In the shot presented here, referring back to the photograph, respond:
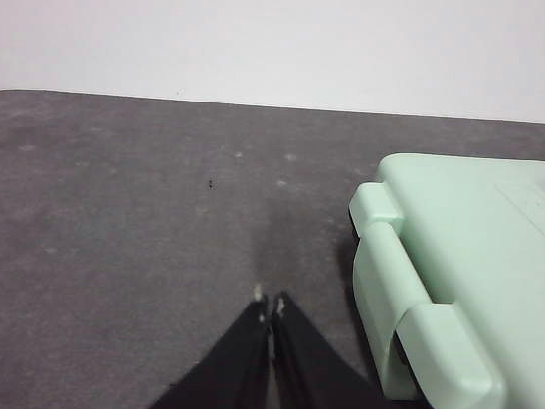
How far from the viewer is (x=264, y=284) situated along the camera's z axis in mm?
336

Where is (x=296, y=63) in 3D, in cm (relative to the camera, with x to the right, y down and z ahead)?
(3.7, -21.5, 68.4)

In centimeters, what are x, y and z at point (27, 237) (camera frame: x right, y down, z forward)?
(-19.4, 2.6, 35.9)

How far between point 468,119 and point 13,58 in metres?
0.70

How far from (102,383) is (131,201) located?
0.20 meters

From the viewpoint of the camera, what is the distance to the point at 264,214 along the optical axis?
0.42m

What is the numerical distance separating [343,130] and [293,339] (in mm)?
574

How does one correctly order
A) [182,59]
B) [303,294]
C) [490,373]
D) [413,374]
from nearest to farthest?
[490,373] < [413,374] < [303,294] < [182,59]

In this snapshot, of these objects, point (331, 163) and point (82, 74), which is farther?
point (82, 74)

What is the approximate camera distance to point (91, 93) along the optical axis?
2.259 ft

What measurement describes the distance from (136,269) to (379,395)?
288 mm

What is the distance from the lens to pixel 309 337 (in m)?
0.09

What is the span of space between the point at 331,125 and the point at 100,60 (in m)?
0.35

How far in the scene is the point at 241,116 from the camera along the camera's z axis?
655mm

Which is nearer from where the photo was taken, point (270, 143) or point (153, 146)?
point (153, 146)

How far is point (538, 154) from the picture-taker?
62.4cm

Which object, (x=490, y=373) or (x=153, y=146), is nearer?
(x=490, y=373)

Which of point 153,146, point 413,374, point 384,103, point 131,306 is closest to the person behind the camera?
point 413,374

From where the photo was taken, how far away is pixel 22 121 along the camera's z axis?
565 millimetres

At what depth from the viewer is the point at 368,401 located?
0.07 meters

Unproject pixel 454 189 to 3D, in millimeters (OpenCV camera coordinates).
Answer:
(121, -10, 302)

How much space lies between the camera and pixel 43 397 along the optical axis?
240 millimetres

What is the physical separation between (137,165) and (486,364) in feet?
1.30
